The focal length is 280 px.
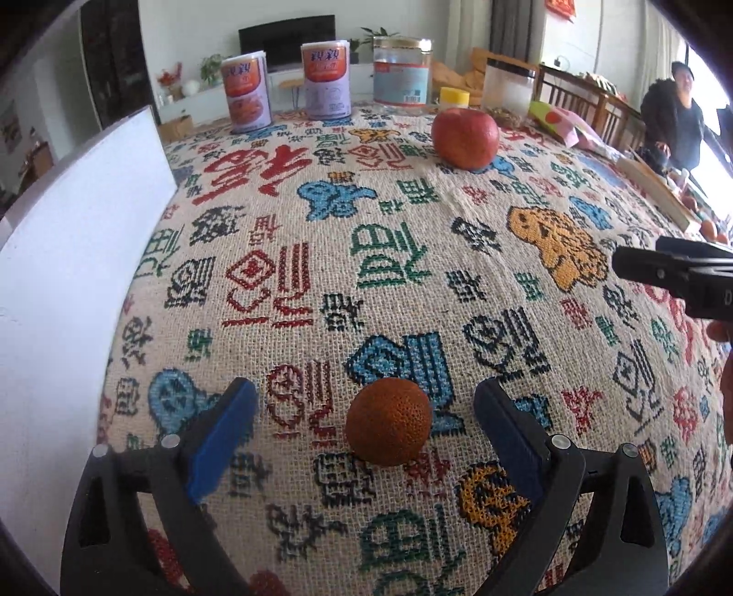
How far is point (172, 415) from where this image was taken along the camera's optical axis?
0.104 metres

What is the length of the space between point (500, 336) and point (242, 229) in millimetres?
176

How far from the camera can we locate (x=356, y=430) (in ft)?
0.284

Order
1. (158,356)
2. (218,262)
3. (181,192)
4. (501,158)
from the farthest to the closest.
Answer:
(501,158), (181,192), (218,262), (158,356)

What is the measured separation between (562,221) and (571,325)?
0.117 m

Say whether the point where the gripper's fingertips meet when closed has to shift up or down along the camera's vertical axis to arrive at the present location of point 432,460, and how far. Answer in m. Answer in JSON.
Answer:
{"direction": "down", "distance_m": 0.026}

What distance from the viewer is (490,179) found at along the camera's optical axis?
0.740 ft

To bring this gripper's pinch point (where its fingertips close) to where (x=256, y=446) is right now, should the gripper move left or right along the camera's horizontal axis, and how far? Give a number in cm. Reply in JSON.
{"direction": "left", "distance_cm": 4.3}

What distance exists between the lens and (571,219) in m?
0.196

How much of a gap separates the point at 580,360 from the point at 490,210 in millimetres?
130

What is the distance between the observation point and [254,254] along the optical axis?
0.166 m

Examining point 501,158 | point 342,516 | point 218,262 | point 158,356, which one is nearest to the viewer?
point 342,516

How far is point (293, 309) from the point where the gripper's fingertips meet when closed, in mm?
48

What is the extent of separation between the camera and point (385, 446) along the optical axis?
82mm

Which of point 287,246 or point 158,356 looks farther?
point 287,246

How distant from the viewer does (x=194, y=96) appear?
5.708ft

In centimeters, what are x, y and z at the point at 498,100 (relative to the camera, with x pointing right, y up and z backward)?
(21.9, 32.9, -33.1)

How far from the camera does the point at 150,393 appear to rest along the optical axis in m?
0.109

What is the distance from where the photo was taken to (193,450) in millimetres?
61

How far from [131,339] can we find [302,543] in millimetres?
145

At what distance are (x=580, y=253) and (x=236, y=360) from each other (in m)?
0.239

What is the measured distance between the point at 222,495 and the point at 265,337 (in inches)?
3.05

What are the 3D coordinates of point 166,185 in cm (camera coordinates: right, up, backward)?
(-19.0, 11.5, -20.9)

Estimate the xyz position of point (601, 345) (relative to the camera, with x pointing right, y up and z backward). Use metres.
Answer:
(0.140, -0.025, -0.121)

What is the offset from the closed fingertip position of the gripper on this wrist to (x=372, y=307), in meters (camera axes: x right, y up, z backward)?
(0.005, 0.033, -0.010)

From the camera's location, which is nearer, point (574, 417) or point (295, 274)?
point (574, 417)

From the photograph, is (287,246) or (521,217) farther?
(521,217)
